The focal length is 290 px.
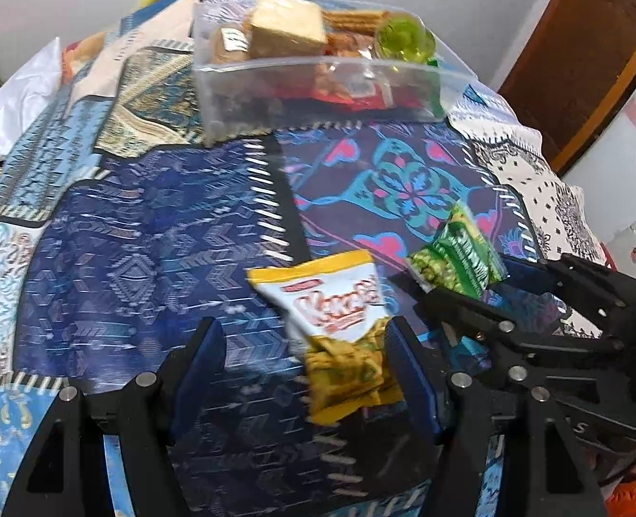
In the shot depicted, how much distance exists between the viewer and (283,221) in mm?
175

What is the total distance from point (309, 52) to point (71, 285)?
219mm

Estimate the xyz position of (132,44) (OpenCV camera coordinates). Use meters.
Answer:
(-0.251, -0.292, 0.256)

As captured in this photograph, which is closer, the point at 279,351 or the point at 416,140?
the point at 279,351

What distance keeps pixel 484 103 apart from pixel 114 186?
48.7 centimetres

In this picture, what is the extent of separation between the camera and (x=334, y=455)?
0.110 m

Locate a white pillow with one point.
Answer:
(16, 97)

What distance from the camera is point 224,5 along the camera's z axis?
29.9 centimetres

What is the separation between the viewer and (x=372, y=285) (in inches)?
5.63

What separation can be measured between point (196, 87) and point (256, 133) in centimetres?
6.9

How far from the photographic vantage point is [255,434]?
11.2cm

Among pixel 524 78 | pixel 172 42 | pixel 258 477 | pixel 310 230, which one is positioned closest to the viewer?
pixel 258 477

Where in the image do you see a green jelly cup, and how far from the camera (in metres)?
(404, 38), 0.192 metres

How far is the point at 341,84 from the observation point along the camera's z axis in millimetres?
200

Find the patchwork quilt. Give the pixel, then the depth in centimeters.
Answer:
(125, 244), 15.6 centimeters

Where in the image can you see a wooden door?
(589,35)

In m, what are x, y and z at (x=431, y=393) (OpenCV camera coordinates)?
(0.032, 0.038, 0.071)

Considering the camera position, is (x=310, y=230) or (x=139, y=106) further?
(x=139, y=106)

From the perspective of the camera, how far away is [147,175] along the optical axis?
18.7cm

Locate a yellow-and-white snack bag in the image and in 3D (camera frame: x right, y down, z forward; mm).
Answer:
[338, 320], at (9, 27, 126)

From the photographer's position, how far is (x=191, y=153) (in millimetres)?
202

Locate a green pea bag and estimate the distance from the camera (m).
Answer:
(457, 253), 0.148 m

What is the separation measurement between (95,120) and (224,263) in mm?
217
